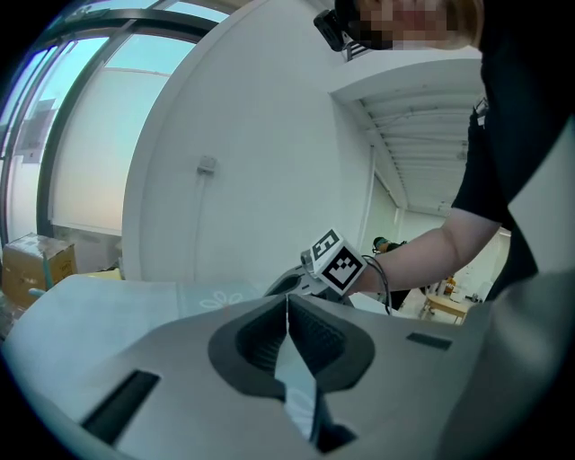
Operator: Depth estimate for point (240,183), please.
A. 279 millimeters
B. 449 millimeters
C. 724 millimeters
D. 173 millimeters
Robot: C.
Operator: How far from the camera would you say point (220,253) is?
A. 1415 millimeters
B. 722 millimeters
Robot: B.
Operator: Give me the depth of point (315,192).
A. 1129 millimeters
B. 718 millimeters
C. 1775 millimeters
D. 457 millimeters
Robot: A.
